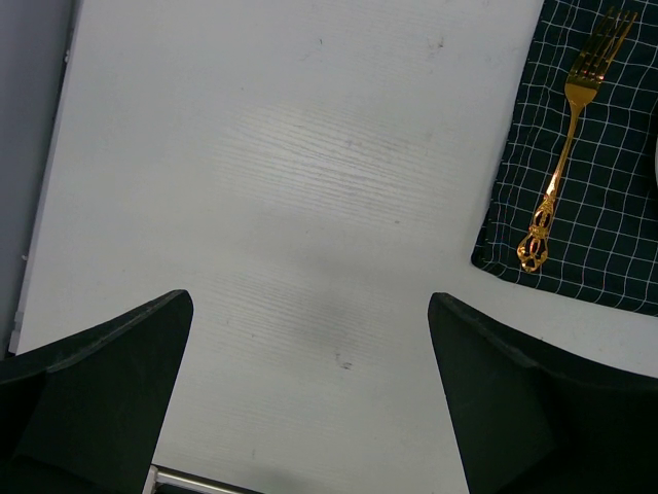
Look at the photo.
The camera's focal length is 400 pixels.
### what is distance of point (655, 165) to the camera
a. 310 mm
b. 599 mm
a

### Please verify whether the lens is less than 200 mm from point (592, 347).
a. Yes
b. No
b

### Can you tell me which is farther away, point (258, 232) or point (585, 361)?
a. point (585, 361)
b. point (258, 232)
b

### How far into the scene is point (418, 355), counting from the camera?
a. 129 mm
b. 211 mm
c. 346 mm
c

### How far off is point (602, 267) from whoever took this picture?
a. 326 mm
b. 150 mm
a

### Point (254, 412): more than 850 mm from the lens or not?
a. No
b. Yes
a

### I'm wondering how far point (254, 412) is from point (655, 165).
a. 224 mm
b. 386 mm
b

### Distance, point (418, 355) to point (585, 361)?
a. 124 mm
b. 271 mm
b

